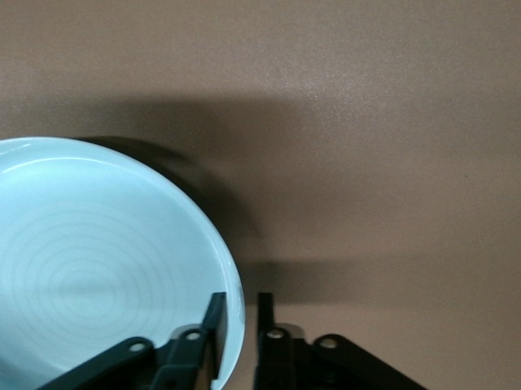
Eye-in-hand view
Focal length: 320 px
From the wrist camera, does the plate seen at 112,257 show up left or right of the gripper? left
